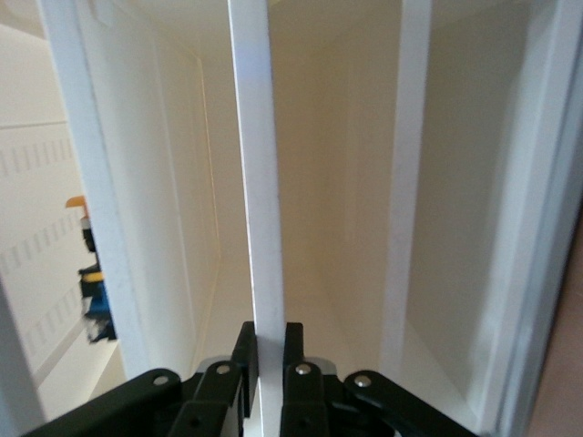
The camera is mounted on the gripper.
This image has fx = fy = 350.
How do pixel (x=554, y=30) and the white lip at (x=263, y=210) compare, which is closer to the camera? the white lip at (x=263, y=210)
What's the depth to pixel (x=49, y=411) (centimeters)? 20.0 centimeters
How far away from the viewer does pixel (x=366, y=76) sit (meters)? 0.193 meters
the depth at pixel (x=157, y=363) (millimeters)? 185 millimeters
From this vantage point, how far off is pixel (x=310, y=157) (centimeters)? 44.2 centimeters
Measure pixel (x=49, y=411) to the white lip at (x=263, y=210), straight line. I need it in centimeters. 18.9 centimeters
